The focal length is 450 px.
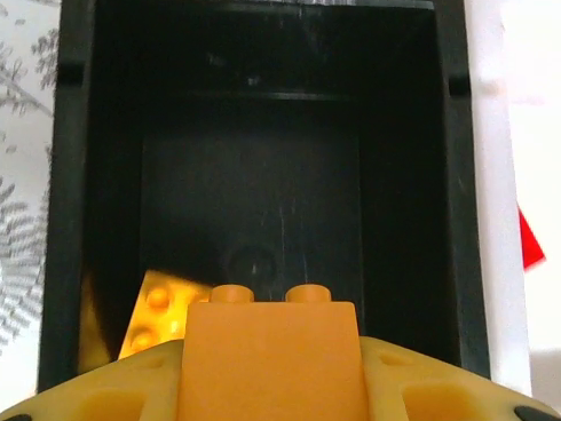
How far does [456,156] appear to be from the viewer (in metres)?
0.131

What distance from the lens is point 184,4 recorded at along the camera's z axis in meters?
0.128

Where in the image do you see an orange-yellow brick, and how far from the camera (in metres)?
[270,370], 0.075 metres

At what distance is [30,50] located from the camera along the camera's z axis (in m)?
0.194

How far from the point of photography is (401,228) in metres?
0.161

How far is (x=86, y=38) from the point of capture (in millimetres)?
119

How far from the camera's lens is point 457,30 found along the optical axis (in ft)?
0.443

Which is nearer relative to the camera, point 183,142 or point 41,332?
point 41,332

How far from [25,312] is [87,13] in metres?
0.128

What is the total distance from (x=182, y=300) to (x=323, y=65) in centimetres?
10.3

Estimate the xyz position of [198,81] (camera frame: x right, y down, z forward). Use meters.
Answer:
(-0.035, -0.055, 0.186)

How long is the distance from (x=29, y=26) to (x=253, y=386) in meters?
0.199

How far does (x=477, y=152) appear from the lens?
0.132 meters

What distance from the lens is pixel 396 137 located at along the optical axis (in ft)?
0.537

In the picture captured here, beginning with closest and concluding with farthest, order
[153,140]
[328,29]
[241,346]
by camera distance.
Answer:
1. [241,346]
2. [328,29]
3. [153,140]

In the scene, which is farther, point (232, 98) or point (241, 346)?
point (232, 98)

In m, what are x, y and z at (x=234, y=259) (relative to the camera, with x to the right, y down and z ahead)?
(-0.020, 0.021, 0.194)

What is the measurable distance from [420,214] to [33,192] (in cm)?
15.8
